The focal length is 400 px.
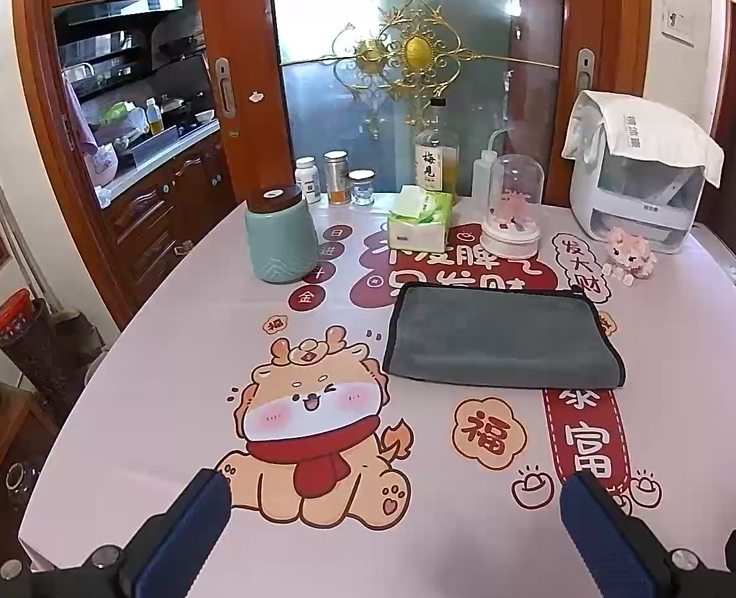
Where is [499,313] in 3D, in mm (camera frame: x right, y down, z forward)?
(178, 17, 514)

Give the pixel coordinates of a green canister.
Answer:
[281,234]

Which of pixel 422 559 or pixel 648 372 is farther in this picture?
pixel 648 372

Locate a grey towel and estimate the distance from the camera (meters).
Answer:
(499, 337), 0.470 meters

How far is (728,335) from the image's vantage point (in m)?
0.459

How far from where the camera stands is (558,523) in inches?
11.47

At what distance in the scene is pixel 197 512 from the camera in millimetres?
82

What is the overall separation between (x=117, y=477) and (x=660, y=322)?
79.2cm

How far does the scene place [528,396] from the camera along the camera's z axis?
1.358 ft

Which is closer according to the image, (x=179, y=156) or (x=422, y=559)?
(x=422, y=559)

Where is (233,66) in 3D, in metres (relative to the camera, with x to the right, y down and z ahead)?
(-0.319, -0.562, 0.783)

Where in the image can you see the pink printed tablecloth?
(393, 570)

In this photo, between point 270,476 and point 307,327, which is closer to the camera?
point 270,476

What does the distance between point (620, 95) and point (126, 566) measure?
0.843 m

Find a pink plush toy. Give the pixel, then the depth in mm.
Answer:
(632, 253), 549 mm

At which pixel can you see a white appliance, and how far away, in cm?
[638, 185], 60.2 cm

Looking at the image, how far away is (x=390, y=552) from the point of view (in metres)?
0.292

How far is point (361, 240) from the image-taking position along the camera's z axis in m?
0.721

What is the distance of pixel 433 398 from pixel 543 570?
0.724 ft

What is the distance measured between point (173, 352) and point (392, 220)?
400 mm

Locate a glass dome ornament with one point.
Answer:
[511, 210]

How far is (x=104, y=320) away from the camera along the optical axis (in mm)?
1351

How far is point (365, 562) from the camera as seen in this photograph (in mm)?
286
